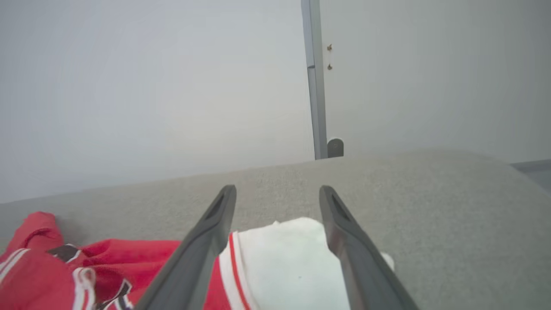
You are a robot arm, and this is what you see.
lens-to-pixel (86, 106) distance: 47.8 cm.
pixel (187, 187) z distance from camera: 33.6 cm.
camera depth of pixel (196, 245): 7.5 cm.
